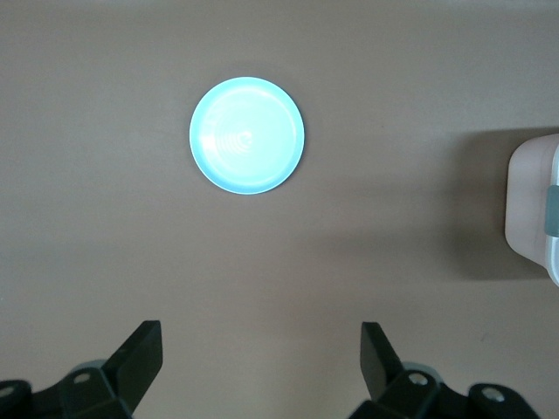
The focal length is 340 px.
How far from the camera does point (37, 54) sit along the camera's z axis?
0.551m

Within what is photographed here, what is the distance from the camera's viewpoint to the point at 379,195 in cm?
57.2

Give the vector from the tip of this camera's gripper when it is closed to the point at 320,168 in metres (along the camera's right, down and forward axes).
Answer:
(0.074, -0.136, 0.404)

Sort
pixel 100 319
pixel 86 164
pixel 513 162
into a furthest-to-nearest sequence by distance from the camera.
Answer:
1. pixel 100 319
2. pixel 86 164
3. pixel 513 162

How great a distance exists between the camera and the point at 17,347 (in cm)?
63.0

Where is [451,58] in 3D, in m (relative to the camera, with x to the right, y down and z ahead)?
(0.270, -0.248, 0.537)

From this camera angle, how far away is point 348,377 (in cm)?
62.3

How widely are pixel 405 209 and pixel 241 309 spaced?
1.104 feet

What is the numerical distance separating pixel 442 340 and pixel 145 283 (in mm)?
546

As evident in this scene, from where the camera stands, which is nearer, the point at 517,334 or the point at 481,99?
the point at 481,99

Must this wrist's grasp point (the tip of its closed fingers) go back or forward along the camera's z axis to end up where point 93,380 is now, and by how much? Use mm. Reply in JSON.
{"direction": "back", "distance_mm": 60}

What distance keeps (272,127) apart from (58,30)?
380 mm

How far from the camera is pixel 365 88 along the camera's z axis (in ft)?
1.795

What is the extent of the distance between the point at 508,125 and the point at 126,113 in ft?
2.073

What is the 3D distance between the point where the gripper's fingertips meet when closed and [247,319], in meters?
0.468

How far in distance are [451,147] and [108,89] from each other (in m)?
0.575

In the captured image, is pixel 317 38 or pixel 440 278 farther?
pixel 440 278

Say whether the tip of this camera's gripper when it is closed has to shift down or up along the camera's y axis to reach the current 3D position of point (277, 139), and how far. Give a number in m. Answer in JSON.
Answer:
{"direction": "up", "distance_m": 0.184}

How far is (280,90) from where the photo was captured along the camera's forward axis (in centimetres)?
53.4

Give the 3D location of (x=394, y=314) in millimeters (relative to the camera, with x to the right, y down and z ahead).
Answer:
(200, 182, 603)

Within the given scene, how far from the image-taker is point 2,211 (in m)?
0.592

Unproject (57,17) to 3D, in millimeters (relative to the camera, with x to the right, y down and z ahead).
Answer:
(-363, -317, 542)

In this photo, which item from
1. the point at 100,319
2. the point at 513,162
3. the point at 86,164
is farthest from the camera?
the point at 100,319

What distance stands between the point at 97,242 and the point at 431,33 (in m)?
0.661

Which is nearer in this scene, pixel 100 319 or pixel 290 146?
pixel 290 146

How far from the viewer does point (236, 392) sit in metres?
0.633

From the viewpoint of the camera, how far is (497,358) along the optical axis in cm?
61.1
